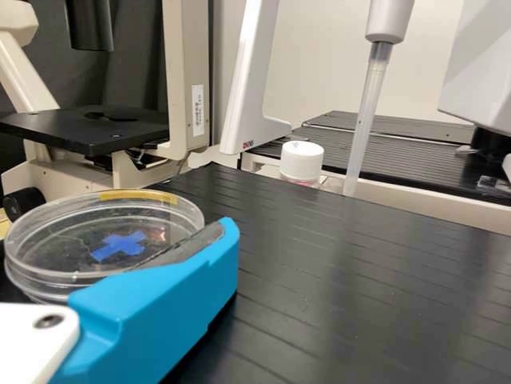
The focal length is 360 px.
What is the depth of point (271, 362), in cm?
12.7
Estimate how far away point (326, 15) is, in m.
1.08
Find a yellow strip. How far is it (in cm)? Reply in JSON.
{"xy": [116, 194], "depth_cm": 22.7}
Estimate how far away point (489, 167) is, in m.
0.44
